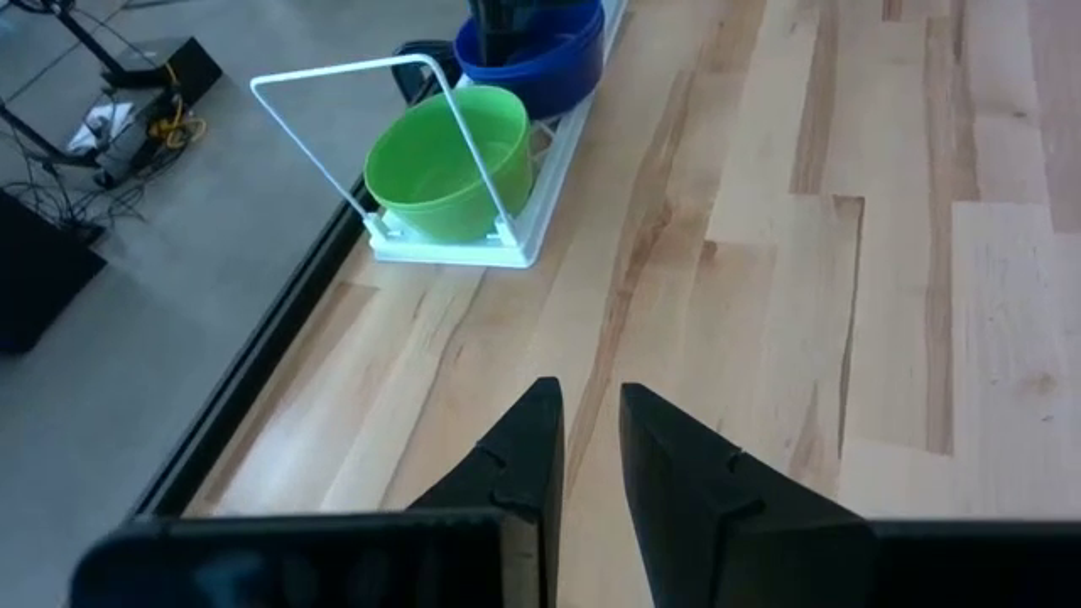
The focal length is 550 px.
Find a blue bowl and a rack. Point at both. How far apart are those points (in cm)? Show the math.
Blue bowl: pixel (549, 75), depth ~ 40.0 cm
Rack: pixel (509, 250), depth ~ 37.0 cm
Offset in the image plane ~ 13.5 cm
Depth offset = 40.0 - 37.0 = 3.0 cm
Distance = sqrt(offset in the image plane**2 + depth offset**2) = sqrt(13.5**2 + 3.0**2) = 13.8 cm
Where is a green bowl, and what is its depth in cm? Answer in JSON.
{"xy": [423, 176], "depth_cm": 42.4}
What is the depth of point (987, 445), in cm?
23.8
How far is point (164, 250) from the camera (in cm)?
212.6
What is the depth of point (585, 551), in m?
0.262
